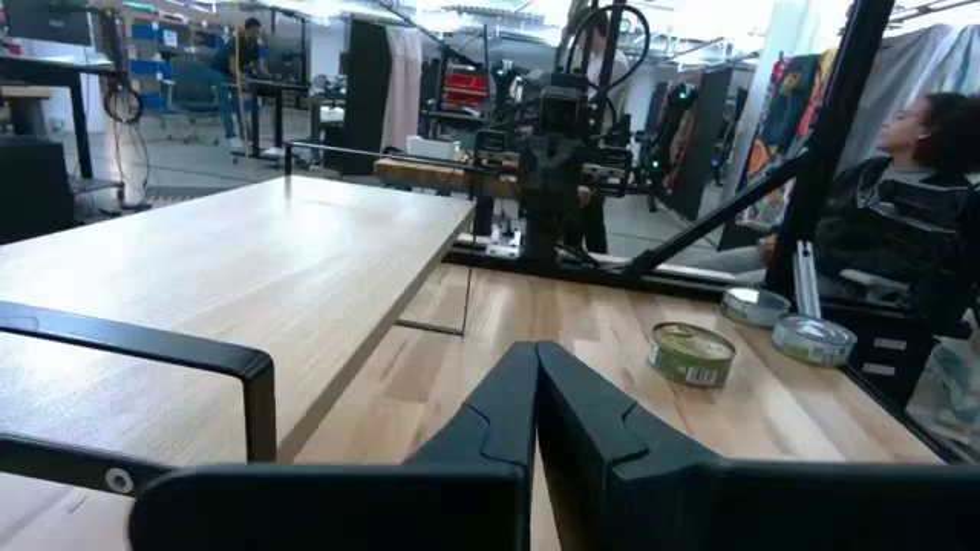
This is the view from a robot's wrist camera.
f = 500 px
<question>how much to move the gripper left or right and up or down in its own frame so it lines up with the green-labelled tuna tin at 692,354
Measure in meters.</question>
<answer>right 0.188 m; down 0.183 m</answer>
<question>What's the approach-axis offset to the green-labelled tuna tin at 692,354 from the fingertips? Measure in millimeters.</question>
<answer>343 mm</answer>
